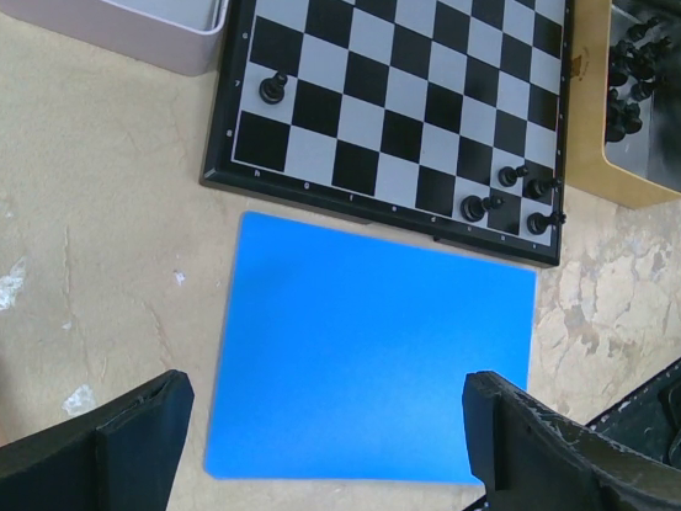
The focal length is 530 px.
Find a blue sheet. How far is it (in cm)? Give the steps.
Pixel: (370, 318)
Endpoints: (356, 478), (393, 243)
Span in pixels = √((393 - 356)² + (478 - 243)²) = 238 px
Real span ≈ 15.8 cm
Depth = focal length × real span / span in pixels = 530 × 15.8 / 238 = 35.2 cm
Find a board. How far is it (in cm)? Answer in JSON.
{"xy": [420, 106], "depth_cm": 37.2}
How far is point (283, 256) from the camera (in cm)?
33.4
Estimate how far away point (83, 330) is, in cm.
28.4
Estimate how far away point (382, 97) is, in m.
0.359
